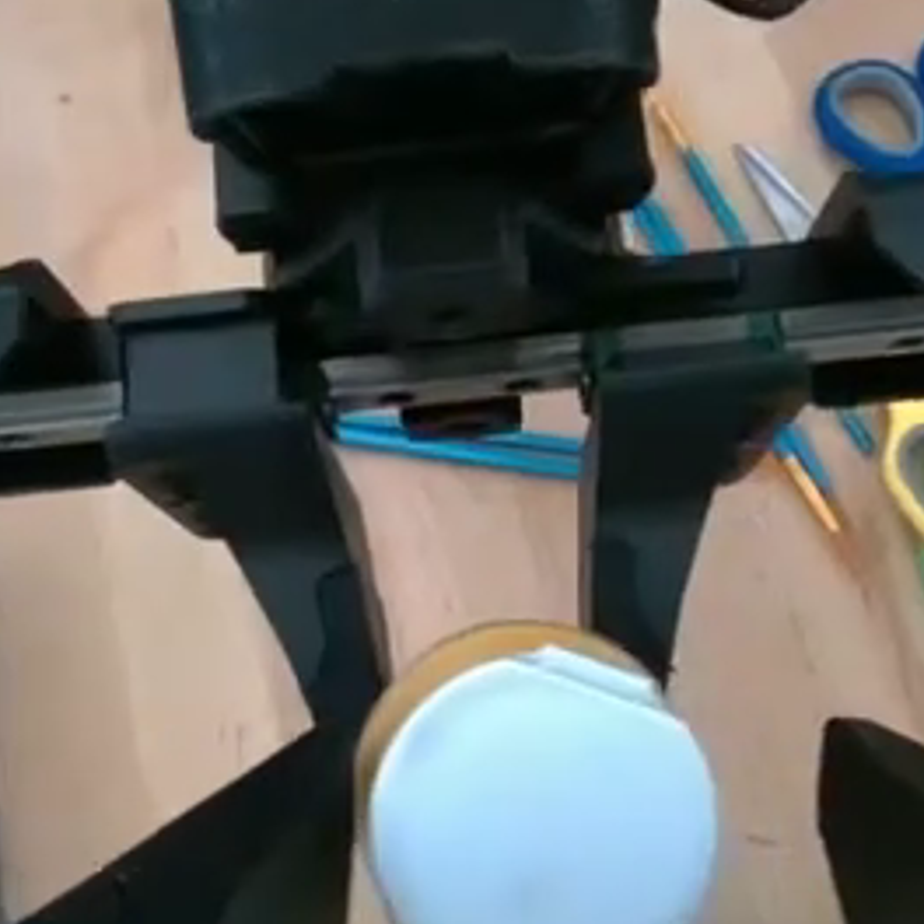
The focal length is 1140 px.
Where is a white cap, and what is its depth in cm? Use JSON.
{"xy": [537, 838], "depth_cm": 8.9}
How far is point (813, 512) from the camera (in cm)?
36.3
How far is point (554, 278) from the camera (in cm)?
16.3
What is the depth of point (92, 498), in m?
0.397
